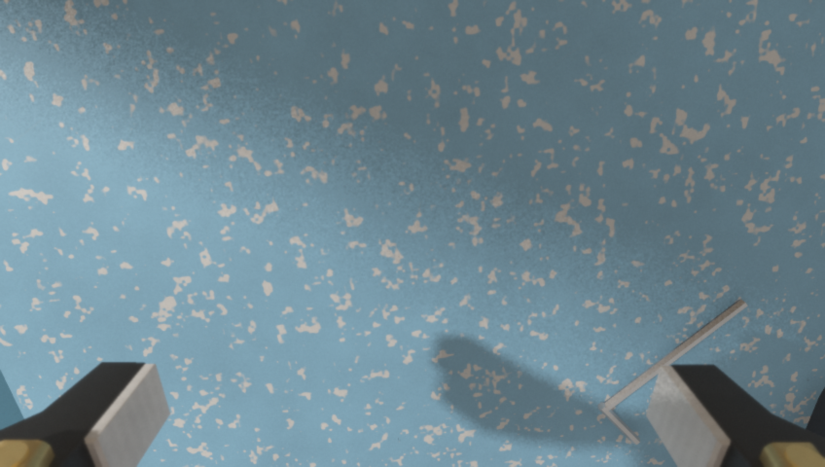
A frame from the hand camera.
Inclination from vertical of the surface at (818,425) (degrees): 0
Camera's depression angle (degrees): 73
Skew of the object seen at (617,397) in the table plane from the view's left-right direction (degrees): 44
